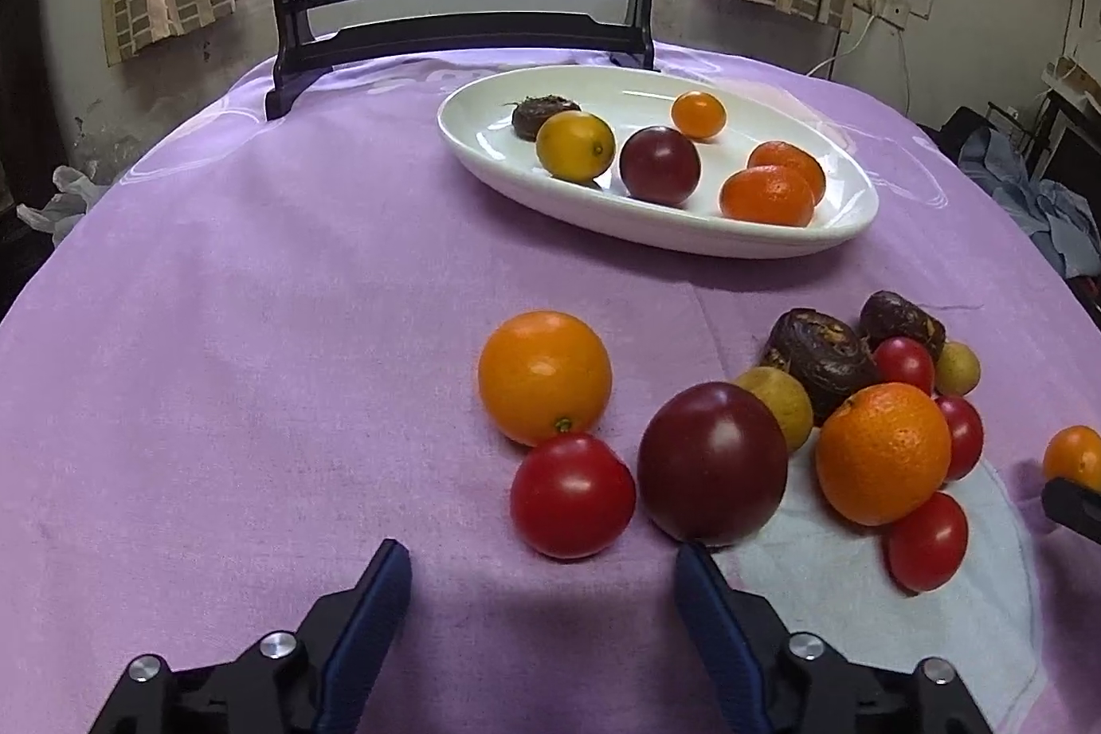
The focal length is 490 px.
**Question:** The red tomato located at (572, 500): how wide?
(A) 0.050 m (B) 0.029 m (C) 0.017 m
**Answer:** B

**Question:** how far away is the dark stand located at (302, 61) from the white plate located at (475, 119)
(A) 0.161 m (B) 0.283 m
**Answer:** B

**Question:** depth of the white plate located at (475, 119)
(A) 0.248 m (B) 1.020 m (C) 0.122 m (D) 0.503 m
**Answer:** A

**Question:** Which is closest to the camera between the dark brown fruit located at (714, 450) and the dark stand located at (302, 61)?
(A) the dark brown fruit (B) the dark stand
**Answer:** A

